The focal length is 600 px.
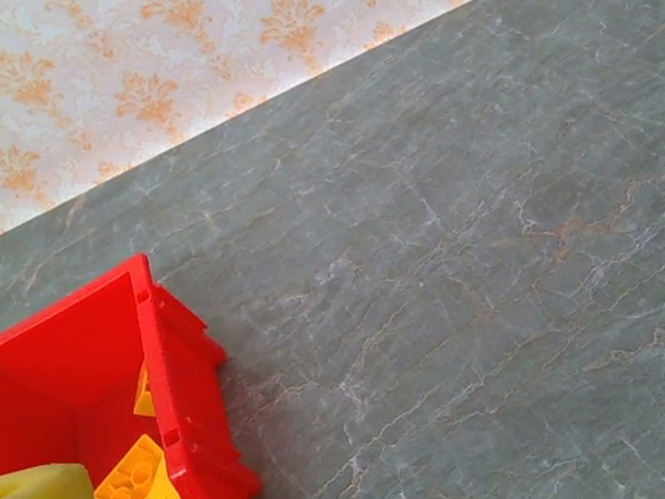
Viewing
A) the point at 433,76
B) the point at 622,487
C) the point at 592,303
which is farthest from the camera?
the point at 433,76

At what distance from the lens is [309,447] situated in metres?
0.32

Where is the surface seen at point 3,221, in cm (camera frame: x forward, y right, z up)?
(59.3, -30.5, 2.5)

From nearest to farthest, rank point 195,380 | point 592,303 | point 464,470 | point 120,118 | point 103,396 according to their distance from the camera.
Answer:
1. point 464,470
2. point 592,303
3. point 195,380
4. point 103,396
5. point 120,118

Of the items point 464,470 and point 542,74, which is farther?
point 542,74

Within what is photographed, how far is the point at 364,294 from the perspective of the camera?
0.37m

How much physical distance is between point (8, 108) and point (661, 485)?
54.7 cm

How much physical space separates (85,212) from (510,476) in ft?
1.41

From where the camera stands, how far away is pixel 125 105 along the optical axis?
21.54 inches

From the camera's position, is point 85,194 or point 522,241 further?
point 85,194

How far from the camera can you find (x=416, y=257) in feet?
1.21

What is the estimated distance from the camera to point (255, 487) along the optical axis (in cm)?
30.5

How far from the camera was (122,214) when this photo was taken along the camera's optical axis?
1.713 ft

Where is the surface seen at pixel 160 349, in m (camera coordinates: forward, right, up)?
(0.294, -0.081, -0.048)

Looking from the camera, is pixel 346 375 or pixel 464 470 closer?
pixel 464 470

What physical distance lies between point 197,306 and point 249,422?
10.4 cm

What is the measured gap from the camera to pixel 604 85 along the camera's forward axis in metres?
0.39

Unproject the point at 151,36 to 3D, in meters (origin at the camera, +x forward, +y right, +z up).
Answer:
(0.511, -0.146, 0.174)

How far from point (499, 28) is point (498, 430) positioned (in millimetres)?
327

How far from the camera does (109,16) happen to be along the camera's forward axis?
1.625 ft

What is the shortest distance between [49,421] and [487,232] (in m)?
0.28

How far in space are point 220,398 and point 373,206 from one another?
159 millimetres

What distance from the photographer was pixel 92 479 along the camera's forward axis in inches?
14.10
